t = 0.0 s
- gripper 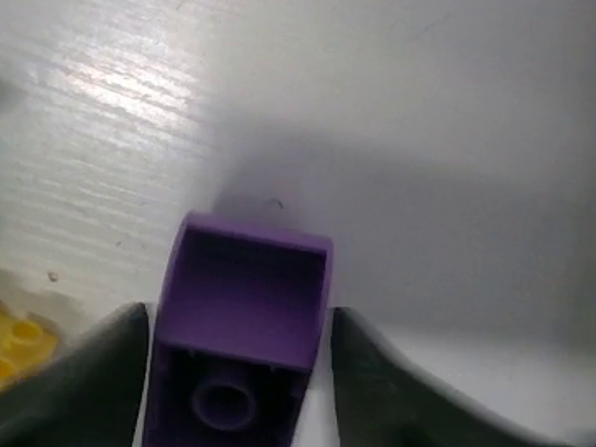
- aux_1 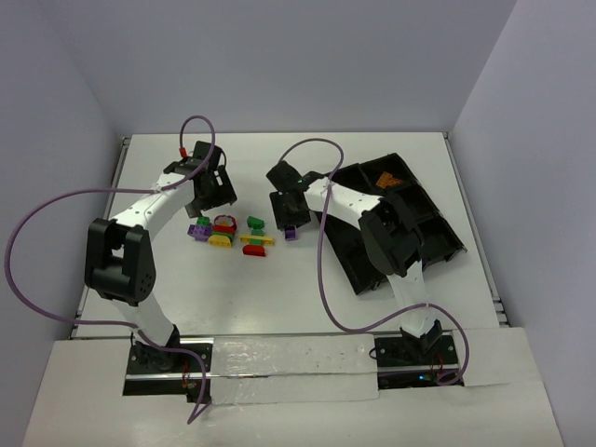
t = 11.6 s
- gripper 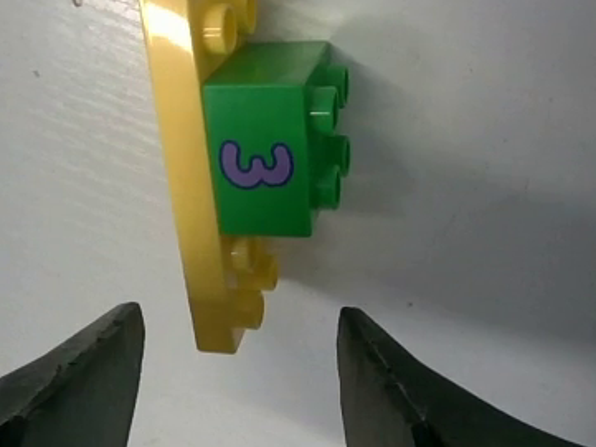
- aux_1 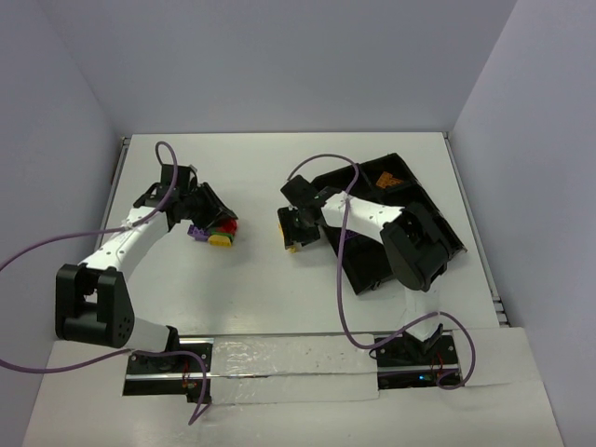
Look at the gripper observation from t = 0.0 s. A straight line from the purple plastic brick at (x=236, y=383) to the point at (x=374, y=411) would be 5.4 centimetres long.
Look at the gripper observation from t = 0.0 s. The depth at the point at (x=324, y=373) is 17.8 centimetres.
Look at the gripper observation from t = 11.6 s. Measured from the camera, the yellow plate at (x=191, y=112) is 11.9 centimetres away.
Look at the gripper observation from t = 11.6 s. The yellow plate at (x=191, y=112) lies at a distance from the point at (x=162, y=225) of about 5.9 centimetres.
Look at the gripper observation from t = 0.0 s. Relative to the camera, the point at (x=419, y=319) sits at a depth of 16.7 centimetres.
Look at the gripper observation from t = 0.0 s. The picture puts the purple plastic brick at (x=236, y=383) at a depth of 13.6 centimetres.
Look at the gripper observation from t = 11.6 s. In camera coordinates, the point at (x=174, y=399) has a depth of 20.4 centimetres.
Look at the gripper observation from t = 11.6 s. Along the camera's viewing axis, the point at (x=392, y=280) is 16.6 centimetres out.
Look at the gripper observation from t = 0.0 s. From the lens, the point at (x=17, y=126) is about 14.9 centimetres away.
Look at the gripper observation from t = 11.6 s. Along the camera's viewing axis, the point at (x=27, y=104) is 16.2 centimetres out.
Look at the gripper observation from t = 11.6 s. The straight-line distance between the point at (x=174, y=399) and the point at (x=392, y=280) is 8.5 centimetres.
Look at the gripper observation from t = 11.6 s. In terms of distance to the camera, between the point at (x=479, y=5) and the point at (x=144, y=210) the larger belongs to the point at (x=144, y=210).
